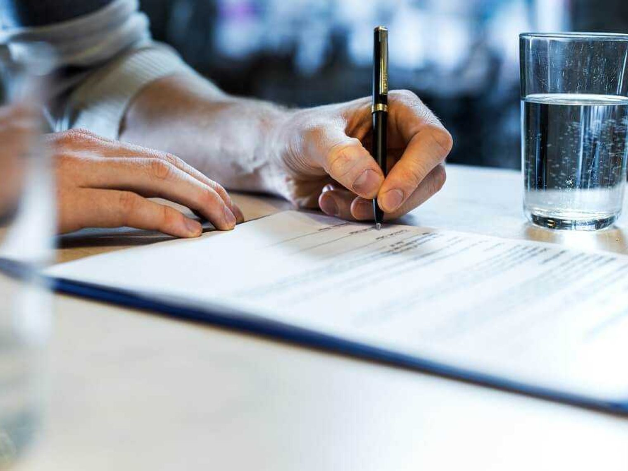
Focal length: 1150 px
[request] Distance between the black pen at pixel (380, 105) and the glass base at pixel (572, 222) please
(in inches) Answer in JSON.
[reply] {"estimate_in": 5.8}
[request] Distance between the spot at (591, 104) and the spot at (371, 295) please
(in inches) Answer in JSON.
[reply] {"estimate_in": 9.1}
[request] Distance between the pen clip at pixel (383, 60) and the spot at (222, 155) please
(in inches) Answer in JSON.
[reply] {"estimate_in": 8.0}
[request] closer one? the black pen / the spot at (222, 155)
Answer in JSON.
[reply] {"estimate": "black pen"}
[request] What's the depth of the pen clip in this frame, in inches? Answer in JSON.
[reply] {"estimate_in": 29.9}
